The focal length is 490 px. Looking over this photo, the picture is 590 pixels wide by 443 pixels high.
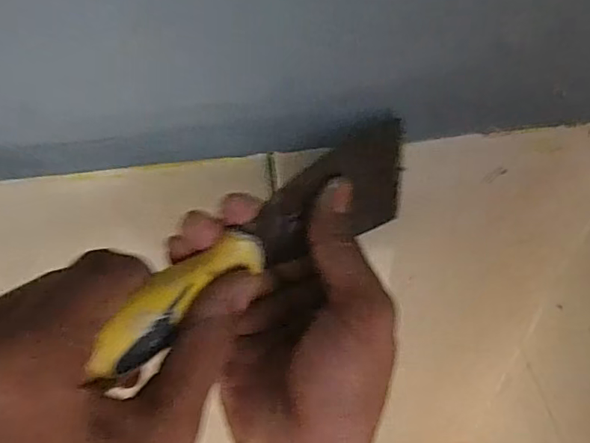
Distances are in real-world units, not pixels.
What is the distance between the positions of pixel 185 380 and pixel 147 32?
171 mm

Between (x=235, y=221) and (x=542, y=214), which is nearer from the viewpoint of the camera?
(x=235, y=221)

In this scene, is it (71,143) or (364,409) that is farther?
(71,143)

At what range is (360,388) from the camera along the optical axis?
0.689 ft

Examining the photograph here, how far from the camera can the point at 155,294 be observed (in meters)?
0.19

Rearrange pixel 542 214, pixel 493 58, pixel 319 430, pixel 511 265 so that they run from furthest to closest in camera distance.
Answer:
pixel 511 265 > pixel 542 214 > pixel 493 58 > pixel 319 430

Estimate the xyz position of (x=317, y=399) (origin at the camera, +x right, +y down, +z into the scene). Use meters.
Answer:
(0.009, 0.073, 0.204)

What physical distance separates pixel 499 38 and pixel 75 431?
9.23 inches

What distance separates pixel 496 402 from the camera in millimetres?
494

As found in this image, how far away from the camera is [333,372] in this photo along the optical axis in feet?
0.68

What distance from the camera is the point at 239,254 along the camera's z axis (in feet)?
0.69

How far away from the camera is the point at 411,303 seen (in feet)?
1.10

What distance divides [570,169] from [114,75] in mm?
245

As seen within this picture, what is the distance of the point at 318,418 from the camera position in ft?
0.67

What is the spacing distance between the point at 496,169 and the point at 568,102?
47 millimetres

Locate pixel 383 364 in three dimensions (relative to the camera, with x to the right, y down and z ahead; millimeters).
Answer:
(40, 64, 220)

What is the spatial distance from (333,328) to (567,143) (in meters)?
0.16

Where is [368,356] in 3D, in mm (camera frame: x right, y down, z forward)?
(32, 58, 212)

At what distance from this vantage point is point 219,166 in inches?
9.39

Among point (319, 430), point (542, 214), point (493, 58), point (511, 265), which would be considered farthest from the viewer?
point (511, 265)

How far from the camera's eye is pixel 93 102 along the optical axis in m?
0.24

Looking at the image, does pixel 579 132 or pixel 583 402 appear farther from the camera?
pixel 583 402
